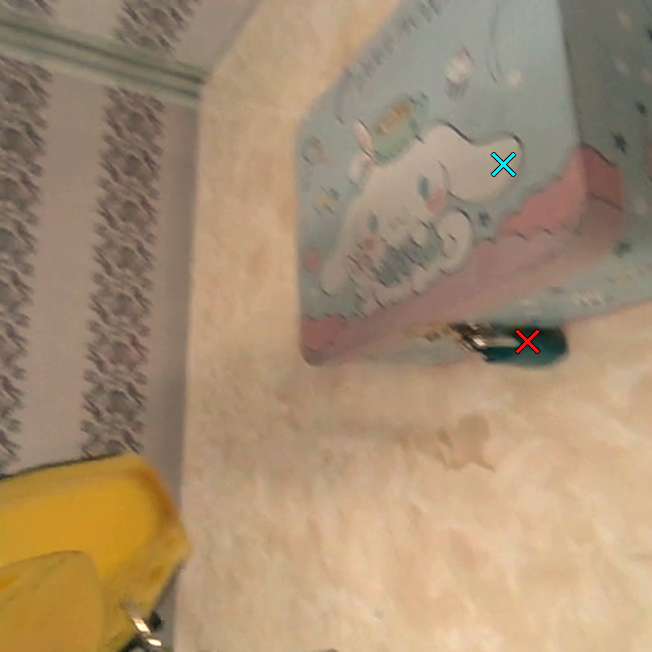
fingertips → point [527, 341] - 0.17 meters.
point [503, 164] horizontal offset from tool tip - Right 0.03 meters.
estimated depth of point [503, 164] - 0.19 meters.
